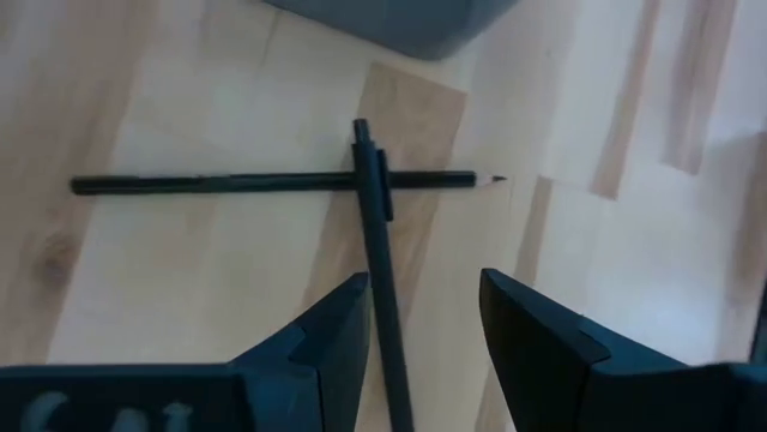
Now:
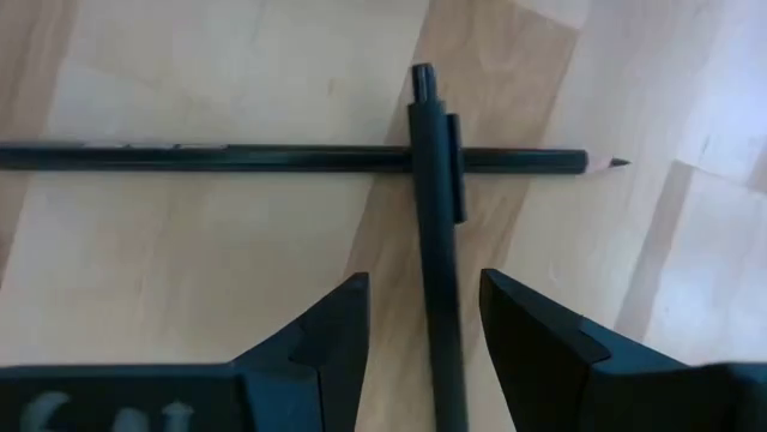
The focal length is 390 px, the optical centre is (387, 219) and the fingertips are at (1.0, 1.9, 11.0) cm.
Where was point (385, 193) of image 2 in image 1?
[338, 205]
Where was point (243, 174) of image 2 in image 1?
[241, 195]
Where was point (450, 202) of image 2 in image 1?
[381, 208]
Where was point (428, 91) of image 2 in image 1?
[364, 136]
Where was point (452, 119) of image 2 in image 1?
[381, 153]
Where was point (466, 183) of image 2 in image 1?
[394, 196]
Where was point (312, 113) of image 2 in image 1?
[288, 151]
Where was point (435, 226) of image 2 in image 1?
[375, 230]
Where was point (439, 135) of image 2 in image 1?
[372, 163]
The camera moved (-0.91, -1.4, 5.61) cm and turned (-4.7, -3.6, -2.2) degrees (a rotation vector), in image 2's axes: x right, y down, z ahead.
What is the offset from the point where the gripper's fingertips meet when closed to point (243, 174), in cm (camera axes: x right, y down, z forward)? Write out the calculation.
Match in image 1: (241, 195)
Lens distortion: small
With the camera's turn undone = (241, 195) rotated by (4.7, 3.6, 2.2) degrees = (269, 158)
Shift in x = 269 - 243 = 26 px
Pixels from centre = 269 - 387 = -118 px
Depth = (focal length × move right - pixels from centre × move ahead) / shift = (390 × (-0.91) - (-118) × 5.61) / 26 = (-354.9 - (-661.98)) / 26 = 307.08 / 26 = 11.8 cm
Right of the camera = (x - centre x) × depth / focal length = (243 - 387) × 11.8 / 390 = -4.4 cm
Down from the camera = (y - centre y) × depth / focal length = (174 - 219) × 11.8 / 390 = -1.4 cm
Offset = (right, down, depth) - fingertips = (-4.4, -1.4, 11.8) - (1.0, 1.9, 11.0) = (-5.4, -3.3, 0.8) cm
Would the fingertips close on that exact spot? no
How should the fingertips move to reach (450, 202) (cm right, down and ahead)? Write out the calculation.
Match in image 1: (381, 208)
Lens distortion: small
With the camera's turn undone = (381, 208) rotated by (4.7, 3.6, 2.2) degrees = (407, 176)
Shift in x = 407 - 450 = -43 px
Pixels from centre = 407 - 387 = 20 px
Depth = (focal length × move right - pixels from centre × move ahead) / shift = (390 × (-0.91) - 20 × 5.61) / (-43) = (-354.9 - 112.2) / (-43) = -467.1 / (-43) = 10.9 cm
Right of the camera = (x - centre x) × depth / focal length = (450 - 387) × 10.9 / 390 = 1.8 cm
Down from the camera = (y - centre y) × depth / focal length = (202 - 219) × 10.9 / 390 = -0.5 cm
Offset = (right, down, depth) - fingertips = (1.8, -0.5, 10.9) - (1.0, 1.9, 11.0) = (0.8, -2.4, -0.1) cm
Would the fingertips close on that exact spot? no
